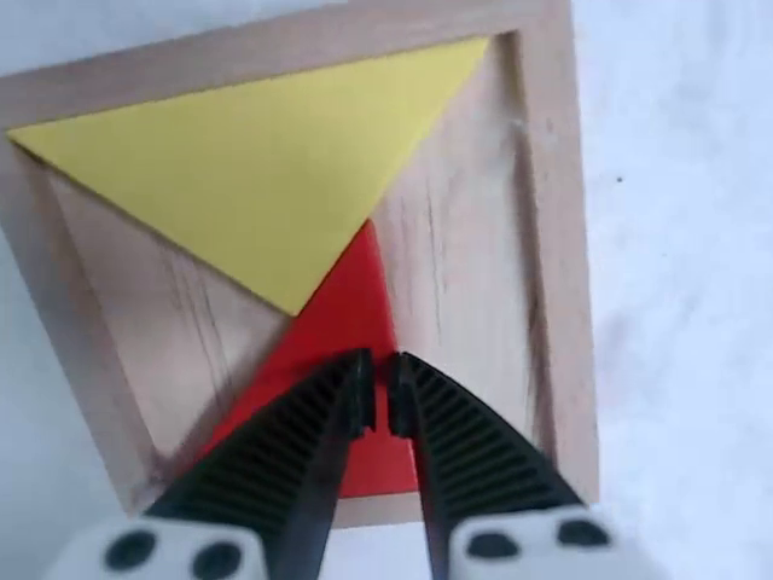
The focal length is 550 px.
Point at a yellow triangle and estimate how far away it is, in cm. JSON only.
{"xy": [267, 183], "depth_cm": 12.4}
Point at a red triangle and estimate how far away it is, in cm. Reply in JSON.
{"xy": [350, 314], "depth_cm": 13.4}
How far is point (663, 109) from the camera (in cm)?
12.1
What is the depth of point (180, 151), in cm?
12.3
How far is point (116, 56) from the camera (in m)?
0.120
